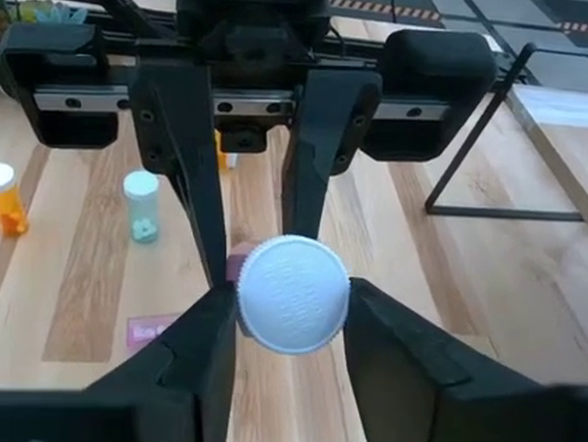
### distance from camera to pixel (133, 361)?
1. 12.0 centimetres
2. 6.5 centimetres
2

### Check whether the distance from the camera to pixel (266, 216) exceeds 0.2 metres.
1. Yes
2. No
1

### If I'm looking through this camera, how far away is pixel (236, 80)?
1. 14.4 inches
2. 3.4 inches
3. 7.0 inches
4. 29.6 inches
3

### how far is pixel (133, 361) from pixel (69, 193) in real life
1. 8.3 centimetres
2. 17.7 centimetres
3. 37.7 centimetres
3

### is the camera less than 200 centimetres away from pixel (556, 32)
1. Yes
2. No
2

